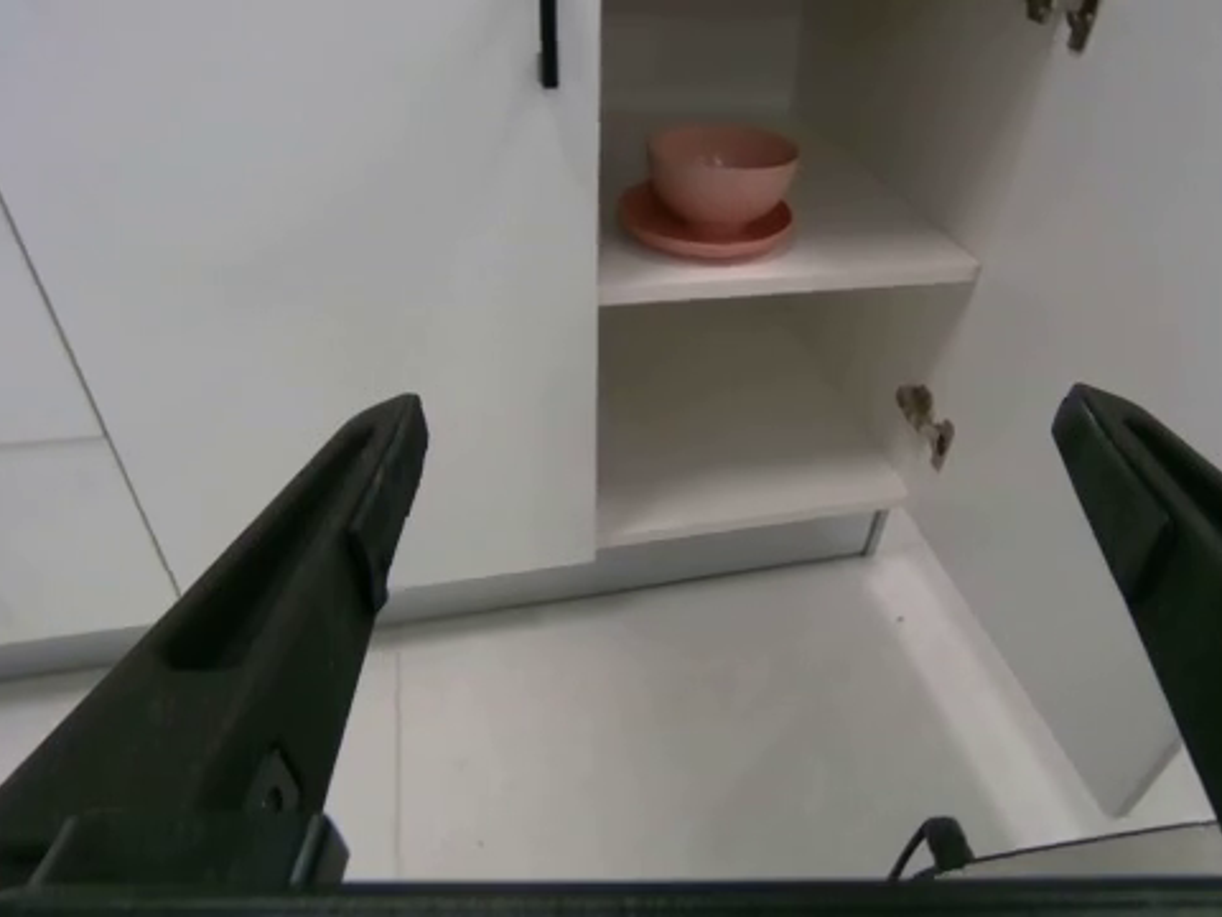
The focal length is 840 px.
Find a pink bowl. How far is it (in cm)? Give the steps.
Position in the image: (721, 182)
Edge pixels: (653, 182), (790, 182)
Size in the image = 790 − 653 = 137 px
Physical size ≈ 12.0 cm
Depth = focal length × physical size ÷ size in the image = 840 × 12.0 ÷ 137 = 73.6 cm
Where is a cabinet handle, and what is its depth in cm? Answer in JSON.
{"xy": [551, 49], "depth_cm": 51.9}
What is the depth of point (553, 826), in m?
0.729
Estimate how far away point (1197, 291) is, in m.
0.568
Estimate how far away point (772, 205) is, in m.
0.742
